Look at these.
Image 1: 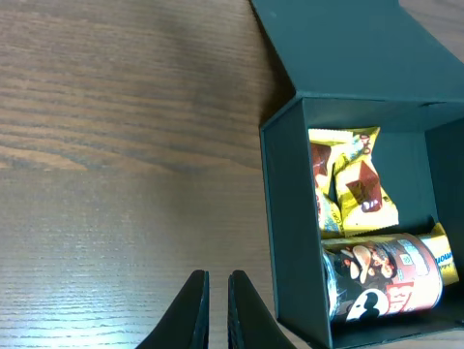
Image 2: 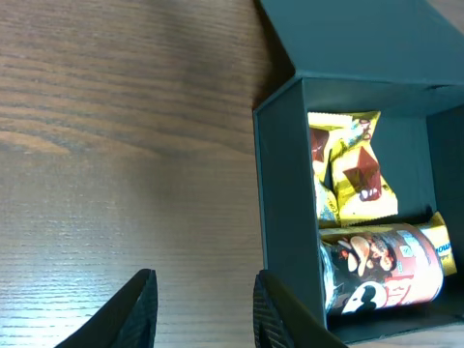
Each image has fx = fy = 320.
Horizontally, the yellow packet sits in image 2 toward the right.
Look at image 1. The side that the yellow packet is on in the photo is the right.
